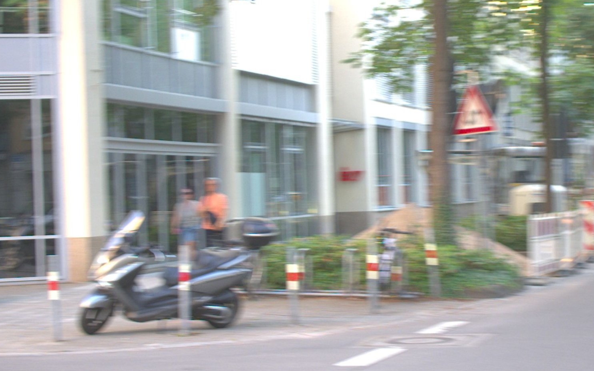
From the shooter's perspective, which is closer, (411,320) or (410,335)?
(410,335)

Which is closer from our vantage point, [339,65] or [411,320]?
[411,320]

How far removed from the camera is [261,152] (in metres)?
34.0

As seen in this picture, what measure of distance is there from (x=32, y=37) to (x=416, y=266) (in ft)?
24.7

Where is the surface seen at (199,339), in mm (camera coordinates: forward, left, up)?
(14831, 1052, -1661)

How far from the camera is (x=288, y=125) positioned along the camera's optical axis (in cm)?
3422

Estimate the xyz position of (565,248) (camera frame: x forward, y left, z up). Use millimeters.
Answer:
(23342, -4591, -1063)

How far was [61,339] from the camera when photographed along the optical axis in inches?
588

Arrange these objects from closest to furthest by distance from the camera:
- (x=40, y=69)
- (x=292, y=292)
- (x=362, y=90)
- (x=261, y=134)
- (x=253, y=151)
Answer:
(x=292, y=292), (x=40, y=69), (x=253, y=151), (x=261, y=134), (x=362, y=90)

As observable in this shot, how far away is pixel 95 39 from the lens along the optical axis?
22234mm

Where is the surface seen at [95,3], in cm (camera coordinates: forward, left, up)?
(2228, 326, 293)

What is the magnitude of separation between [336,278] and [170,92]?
650 centimetres

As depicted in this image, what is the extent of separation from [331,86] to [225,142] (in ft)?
22.3

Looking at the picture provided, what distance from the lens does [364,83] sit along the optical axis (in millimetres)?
38529

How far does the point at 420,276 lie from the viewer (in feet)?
63.7

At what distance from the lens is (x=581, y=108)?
3676 cm

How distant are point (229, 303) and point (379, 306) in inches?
116

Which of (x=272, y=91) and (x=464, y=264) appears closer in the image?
(x=464, y=264)

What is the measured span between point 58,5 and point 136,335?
45.3 ft

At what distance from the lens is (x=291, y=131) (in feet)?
106

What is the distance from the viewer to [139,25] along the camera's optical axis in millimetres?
28075

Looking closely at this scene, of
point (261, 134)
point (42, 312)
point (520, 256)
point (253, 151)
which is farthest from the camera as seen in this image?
point (261, 134)

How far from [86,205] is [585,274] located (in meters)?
8.49
